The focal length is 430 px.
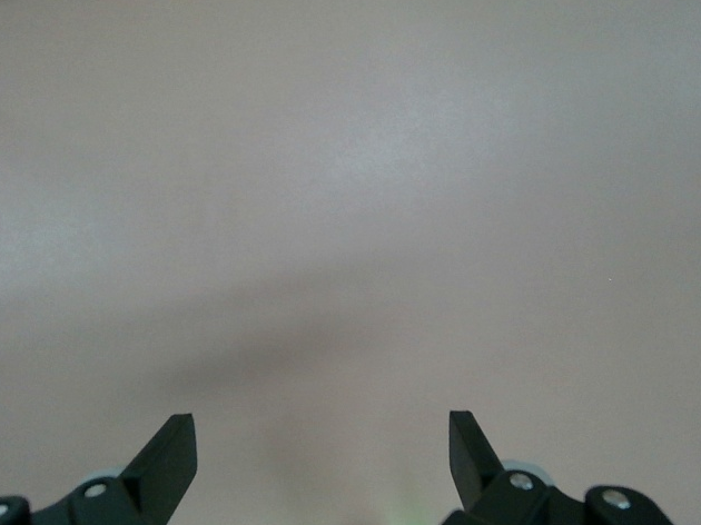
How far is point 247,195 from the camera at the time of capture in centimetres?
62.5

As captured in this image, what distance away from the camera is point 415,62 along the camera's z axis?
59.8 cm

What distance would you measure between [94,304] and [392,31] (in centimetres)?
59.1

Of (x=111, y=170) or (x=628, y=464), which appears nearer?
(x=111, y=170)

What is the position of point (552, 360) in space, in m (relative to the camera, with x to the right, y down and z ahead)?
(0.313, 0.153, 0.663)

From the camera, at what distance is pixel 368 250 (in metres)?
0.638

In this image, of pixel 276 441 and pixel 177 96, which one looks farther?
pixel 276 441

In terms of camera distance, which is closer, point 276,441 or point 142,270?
point 142,270

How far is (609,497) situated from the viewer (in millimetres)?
96

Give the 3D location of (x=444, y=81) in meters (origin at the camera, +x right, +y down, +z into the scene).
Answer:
(0.132, -0.254, 0.602)

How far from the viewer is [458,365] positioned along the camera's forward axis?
66.4 cm

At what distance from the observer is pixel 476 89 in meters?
0.603

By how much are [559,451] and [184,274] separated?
2.140 feet

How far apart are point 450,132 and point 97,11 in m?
0.516

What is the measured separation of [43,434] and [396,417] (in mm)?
561

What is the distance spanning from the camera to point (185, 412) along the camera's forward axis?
0.675 m

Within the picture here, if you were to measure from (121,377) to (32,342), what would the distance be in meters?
0.145

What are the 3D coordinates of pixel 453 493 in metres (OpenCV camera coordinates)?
(0.168, 0.378, 0.698)

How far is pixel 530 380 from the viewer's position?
668 millimetres

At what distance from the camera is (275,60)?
1.960 feet

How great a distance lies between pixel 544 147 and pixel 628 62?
160 millimetres
